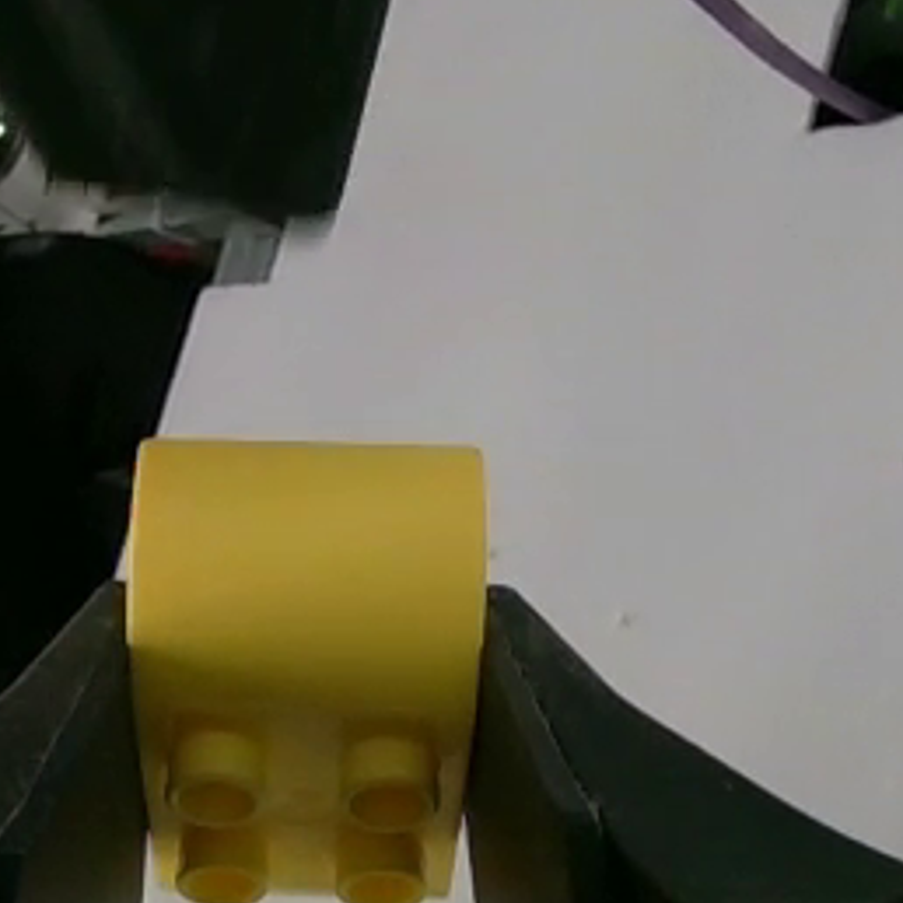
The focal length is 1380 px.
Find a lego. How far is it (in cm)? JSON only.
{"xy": [309, 621], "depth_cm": 12.0}
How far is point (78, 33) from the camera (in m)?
0.100
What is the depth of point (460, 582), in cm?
12.0
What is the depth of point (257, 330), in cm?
78.0
